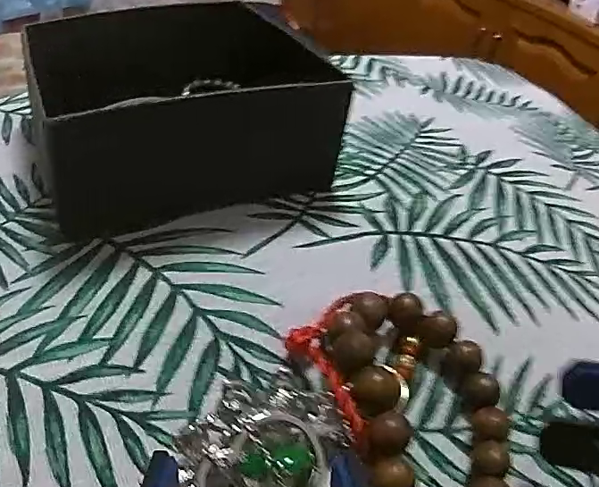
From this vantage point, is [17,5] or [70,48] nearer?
[70,48]

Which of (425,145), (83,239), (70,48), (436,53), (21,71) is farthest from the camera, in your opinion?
(436,53)

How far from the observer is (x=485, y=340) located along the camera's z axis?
0.202 meters

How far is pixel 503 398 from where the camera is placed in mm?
181

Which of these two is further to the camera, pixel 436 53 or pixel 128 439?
pixel 436 53

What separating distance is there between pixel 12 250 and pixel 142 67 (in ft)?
0.473

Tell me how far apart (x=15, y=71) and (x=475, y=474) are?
120.3 cm

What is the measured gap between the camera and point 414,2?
5.187 feet

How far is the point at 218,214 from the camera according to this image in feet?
0.776

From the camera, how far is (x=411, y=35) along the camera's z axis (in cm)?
163.1

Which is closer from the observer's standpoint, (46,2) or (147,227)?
(147,227)

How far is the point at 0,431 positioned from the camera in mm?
141

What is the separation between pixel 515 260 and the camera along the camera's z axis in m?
0.245

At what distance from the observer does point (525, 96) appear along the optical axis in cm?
42.6

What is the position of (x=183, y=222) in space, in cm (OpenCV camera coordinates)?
(-4.8, -0.9, 22.8)

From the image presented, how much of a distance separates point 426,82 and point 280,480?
33.9cm

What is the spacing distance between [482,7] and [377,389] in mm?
1493

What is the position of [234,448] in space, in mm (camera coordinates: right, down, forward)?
(-17, 53, 135)

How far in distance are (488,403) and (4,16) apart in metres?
1.996

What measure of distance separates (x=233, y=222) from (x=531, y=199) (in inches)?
6.73

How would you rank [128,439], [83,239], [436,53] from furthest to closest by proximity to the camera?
[436,53], [83,239], [128,439]

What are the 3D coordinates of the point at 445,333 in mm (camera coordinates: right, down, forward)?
(51, 30, 184)

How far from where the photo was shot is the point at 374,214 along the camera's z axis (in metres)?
0.253
